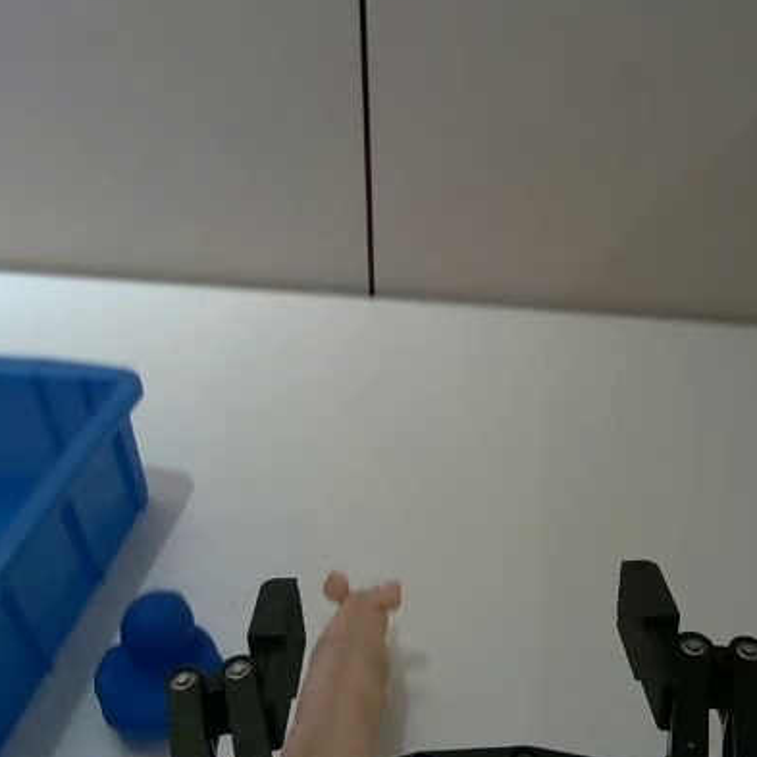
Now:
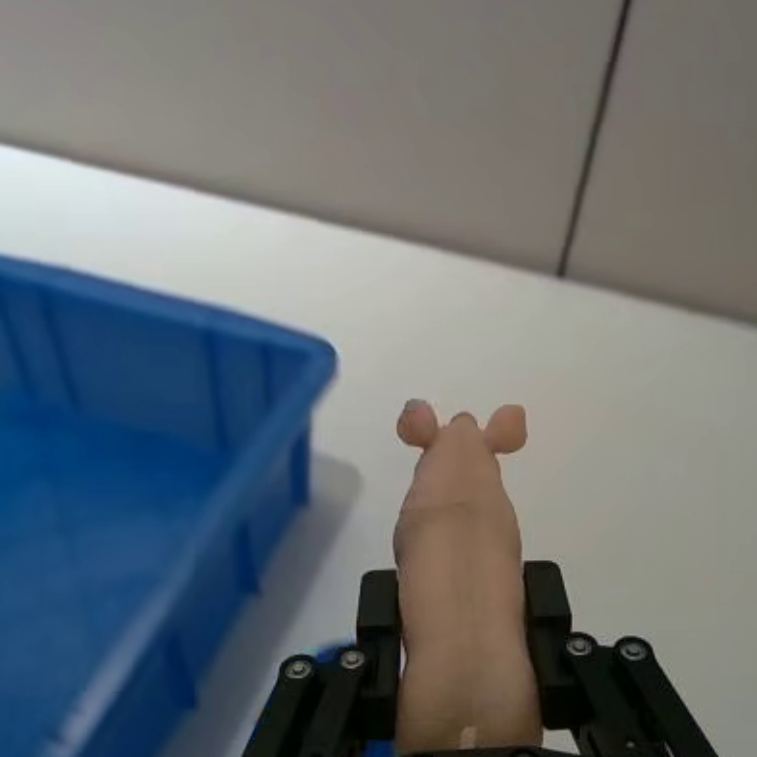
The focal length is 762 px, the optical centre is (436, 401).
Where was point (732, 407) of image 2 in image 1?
[511, 376]
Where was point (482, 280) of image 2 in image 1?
[299, 309]
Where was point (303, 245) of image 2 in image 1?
[140, 306]
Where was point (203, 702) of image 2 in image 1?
[60, 668]
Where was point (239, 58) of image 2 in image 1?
[58, 156]
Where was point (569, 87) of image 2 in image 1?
[335, 139]
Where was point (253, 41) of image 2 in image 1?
[66, 140]
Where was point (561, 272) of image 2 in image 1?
[371, 291]
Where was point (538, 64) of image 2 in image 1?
[306, 124]
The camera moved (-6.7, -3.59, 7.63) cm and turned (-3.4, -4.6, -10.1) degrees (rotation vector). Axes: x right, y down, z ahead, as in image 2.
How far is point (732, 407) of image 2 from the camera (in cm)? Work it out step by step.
Same point in image 1: (511, 376)
Lens distortion: small
Without the rotation = (511, 376) rotated by (3.4, 4.6, 10.1) degrees = (581, 349)
Parallax in x = 581 − 732 = -151 px
Pixels from centre = 581 − 436 = 145 px
Depth = (focal length × move right − pixels from centre × move ahead) / parallax = (762 × (-6.7) − 145 × 7.63) / (-151) = (-5105.4 − 1106.35) / (-151) = -6211.75 / (-151) = 41.1 cm
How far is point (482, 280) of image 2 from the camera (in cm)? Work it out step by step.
Same point in image 1: (299, 309)
Lens distortion: small
Without the rotation = (299, 309) rotated by (3.4, 4.6, 10.1) degrees = (382, 247)
Parallax in x = 382 − 482 = -100 px
Pixels from centre = 382 − 436 = -54 px
Depth = (focal length × move right − pixels from centre × move ahead) / parallax = (762 × (-6.7) − (-54) × 7.63) / (-100) = (-5105.4 − (-412.02)) / (-100) = -4693.38 / (-100) = 46.9 cm
